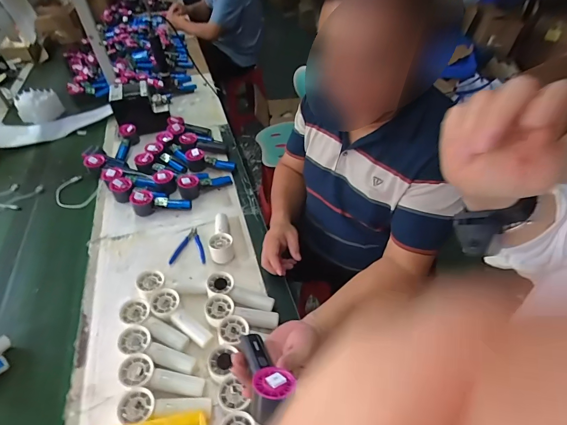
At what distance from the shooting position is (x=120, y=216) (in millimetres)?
867

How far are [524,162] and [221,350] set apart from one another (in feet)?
1.79

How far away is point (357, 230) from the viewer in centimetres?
77.6

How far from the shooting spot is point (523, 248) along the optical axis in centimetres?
36.1

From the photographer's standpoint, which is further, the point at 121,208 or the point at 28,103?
the point at 121,208

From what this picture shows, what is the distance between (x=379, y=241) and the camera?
772 mm

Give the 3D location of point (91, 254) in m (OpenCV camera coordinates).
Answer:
(-0.478, 0.104, 0.823)

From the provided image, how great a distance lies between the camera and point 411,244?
0.65 metres

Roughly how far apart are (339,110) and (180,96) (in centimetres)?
93.8

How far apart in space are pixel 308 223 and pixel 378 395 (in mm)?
419

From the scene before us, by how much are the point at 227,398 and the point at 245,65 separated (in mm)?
1982

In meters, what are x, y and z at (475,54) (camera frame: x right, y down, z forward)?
(1.275, -1.046, 2.197)

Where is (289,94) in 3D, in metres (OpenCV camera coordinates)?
(0.044, -0.883, 2.479)

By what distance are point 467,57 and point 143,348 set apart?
255.1cm

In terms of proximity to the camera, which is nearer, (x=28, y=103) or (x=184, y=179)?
(x=28, y=103)

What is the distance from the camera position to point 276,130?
1.54 m

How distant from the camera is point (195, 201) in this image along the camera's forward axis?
93.2 cm

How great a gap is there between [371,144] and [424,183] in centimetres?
13.4

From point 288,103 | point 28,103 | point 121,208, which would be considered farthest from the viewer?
point 288,103

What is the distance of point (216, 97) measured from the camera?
1355 millimetres

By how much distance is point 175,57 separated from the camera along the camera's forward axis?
1607mm

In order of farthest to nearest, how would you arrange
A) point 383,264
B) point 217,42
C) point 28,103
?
point 217,42 → point 28,103 → point 383,264

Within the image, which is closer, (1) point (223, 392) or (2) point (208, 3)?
(1) point (223, 392)
